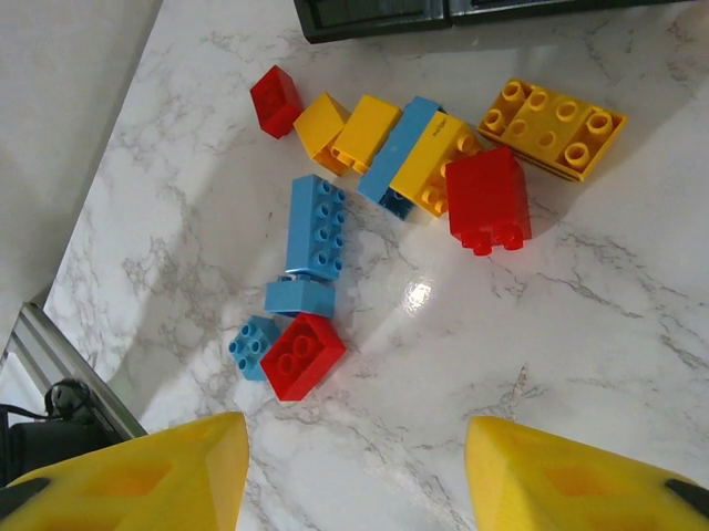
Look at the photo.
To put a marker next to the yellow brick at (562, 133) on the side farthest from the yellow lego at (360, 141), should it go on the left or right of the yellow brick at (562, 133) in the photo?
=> right
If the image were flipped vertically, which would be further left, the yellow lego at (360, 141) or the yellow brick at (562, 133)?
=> the yellow lego
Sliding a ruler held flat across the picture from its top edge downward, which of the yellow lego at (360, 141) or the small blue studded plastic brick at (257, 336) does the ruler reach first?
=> the yellow lego
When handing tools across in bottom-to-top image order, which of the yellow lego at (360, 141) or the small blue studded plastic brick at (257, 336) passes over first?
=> the small blue studded plastic brick
